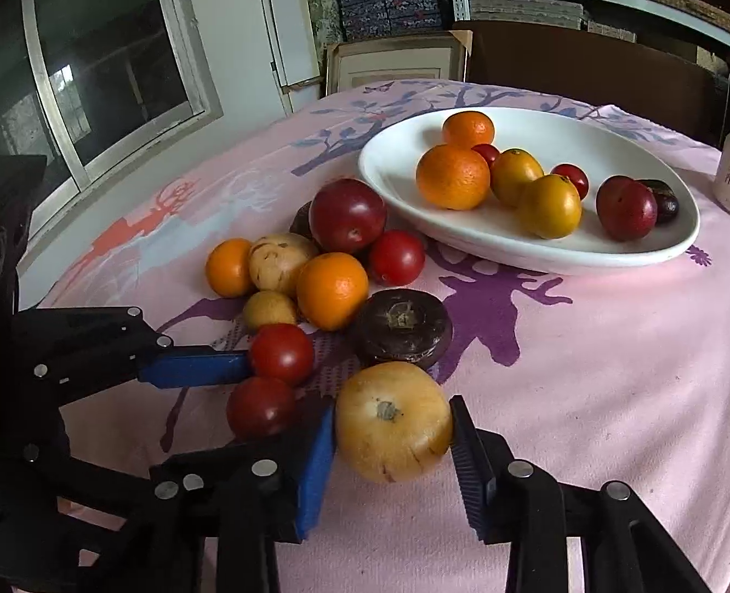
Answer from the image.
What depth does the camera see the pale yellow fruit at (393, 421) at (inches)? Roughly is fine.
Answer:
About 4 in
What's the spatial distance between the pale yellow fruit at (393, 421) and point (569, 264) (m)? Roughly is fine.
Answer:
About 0.10 m
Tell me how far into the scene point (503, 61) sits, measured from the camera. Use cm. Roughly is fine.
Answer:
About 86 cm
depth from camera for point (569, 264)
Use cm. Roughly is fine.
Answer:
About 13 cm
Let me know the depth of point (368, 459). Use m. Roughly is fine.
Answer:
About 0.10 m
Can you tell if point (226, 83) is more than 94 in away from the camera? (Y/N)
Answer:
N
